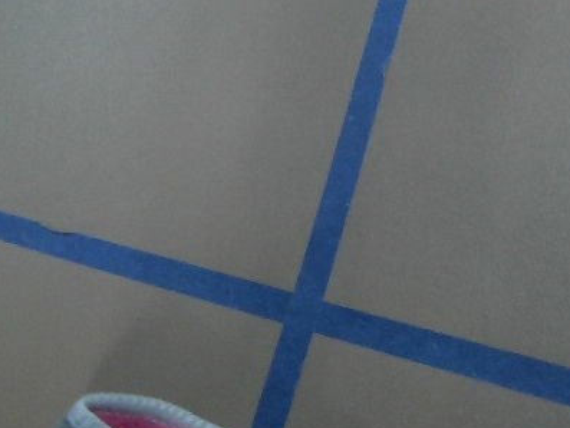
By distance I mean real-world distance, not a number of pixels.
What's the straight distance from the spot at pixel column 263, row 366 over to the spot at pixel column 432, row 191? Use a full sentence.
The distance separating the spot at pixel column 263, row 366 and the spot at pixel column 432, row 191 is roughly 3.0 inches.

How far is the spot at pixel column 102, row 3 from me, looking through this camera? Use a full sentence.
Looking through the camera, the spot at pixel column 102, row 3 is about 10.4 inches away.

depth of the spot at pixel column 382, row 404
Use a full sentence.
Along the camera's viewing axis, the spot at pixel column 382, row 404 is 7.5 inches out.

Determine the distance from the spot at pixel column 102, row 3 to the spot at pixel column 382, row 404. Use a full sentence.
The actual distance between the spot at pixel column 102, row 3 and the spot at pixel column 382, row 404 is close to 7.2 inches.

What distance separates the spot at pixel column 452, row 412 from the camera? Use a full sentence.
The camera's distance to the spot at pixel column 452, row 412 comes out to 7.2 inches.

